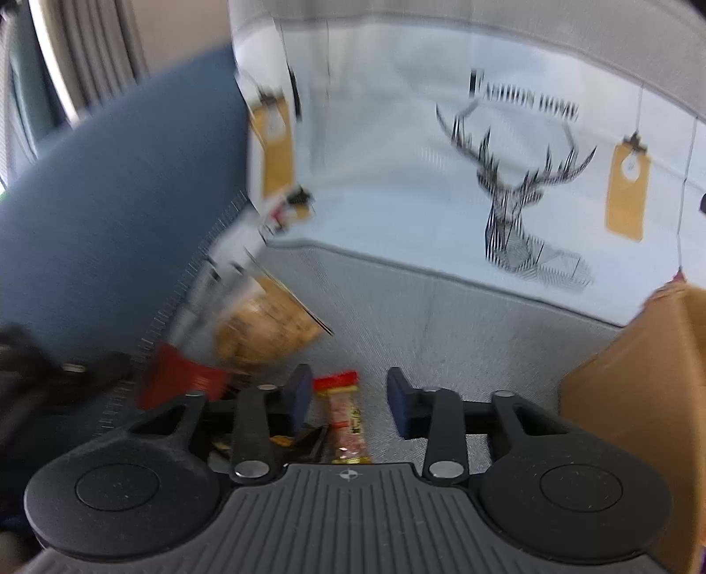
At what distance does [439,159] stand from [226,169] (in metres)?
0.212

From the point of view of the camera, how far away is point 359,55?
11.49 inches

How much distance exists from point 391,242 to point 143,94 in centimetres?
25.4

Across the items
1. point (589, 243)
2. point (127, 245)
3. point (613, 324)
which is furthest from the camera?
point (589, 243)

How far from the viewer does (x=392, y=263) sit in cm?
28.0

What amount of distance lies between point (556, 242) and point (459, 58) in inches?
8.68

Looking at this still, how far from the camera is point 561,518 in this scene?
0.120 ft

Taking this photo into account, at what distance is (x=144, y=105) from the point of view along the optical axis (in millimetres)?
190

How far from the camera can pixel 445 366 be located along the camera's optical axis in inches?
8.69

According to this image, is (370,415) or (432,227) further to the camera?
(432,227)

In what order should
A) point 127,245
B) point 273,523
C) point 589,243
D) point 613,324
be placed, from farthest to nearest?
point 589,243
point 613,324
point 127,245
point 273,523

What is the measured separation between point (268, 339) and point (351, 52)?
1.017 feet

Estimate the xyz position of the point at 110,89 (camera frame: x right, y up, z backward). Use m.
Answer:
(-0.500, 0.432, -0.464)

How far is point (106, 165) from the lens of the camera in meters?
0.166

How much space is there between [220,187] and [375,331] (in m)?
0.178

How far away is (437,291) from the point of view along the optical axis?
10.22 inches

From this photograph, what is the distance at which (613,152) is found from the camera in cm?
25.7

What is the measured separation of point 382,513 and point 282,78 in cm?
33.4

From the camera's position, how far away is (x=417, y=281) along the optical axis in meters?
0.267

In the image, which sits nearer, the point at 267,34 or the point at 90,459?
the point at 90,459

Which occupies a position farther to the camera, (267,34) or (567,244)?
(567,244)

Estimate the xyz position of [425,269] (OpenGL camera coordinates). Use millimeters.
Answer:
(66, 21, -275)

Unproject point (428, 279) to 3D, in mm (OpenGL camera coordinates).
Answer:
(66, 12, -268)
